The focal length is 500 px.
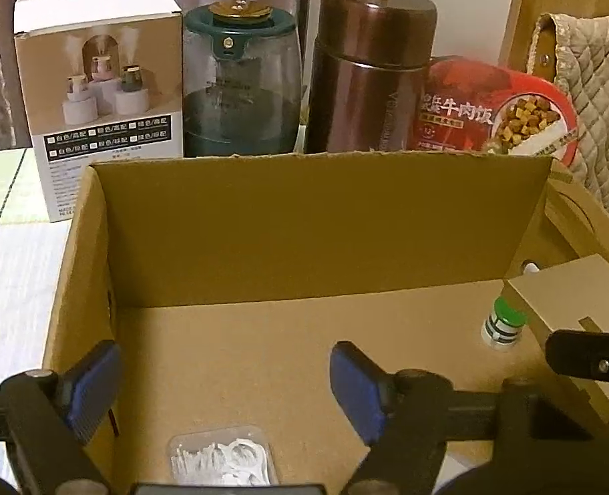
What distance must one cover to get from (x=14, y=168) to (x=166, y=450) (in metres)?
0.367

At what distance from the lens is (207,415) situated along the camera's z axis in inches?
11.79

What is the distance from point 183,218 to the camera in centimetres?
30.7

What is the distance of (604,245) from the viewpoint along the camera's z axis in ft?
0.980

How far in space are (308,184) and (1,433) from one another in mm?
253

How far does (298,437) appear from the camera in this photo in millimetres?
298

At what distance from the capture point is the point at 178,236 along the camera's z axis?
1.038 feet

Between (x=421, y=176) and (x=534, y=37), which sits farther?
(x=534, y=37)

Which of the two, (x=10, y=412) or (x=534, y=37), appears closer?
(x=10, y=412)

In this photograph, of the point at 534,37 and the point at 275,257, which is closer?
the point at 275,257

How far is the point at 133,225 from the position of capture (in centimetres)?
30.2

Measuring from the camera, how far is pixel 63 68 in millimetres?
331

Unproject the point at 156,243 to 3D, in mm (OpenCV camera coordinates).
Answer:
(-96, -2, 316)

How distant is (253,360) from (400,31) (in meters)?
0.294

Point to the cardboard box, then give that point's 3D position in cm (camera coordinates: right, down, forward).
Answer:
[307, 220], at (0.2, -1.8, 33.3)

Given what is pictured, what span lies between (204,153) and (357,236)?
0.173 metres

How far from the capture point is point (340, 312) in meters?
0.377

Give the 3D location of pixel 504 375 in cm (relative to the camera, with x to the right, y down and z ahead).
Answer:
(15.4, 9.6, 35.1)
